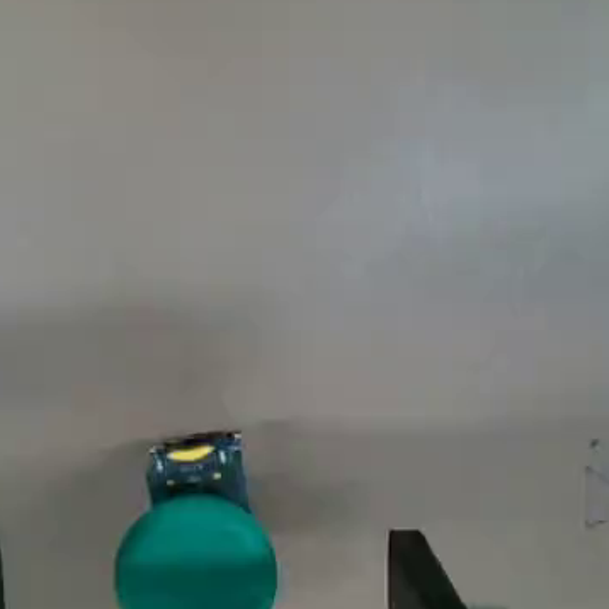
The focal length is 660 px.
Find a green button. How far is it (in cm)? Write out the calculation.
Pixel: (196, 569)
Edges: (117, 560), (268, 534)
Size in pixels = sqrt((268 - 117)**2 + (560 - 534)**2) = 153 px
Physical size ~ 3.7 cm
Distance = focal length * physical size / size in pixels = 660 * 3.7 / 153 = 16.0 cm
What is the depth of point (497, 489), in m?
0.228
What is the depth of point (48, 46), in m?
0.220
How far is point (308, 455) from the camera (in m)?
0.227
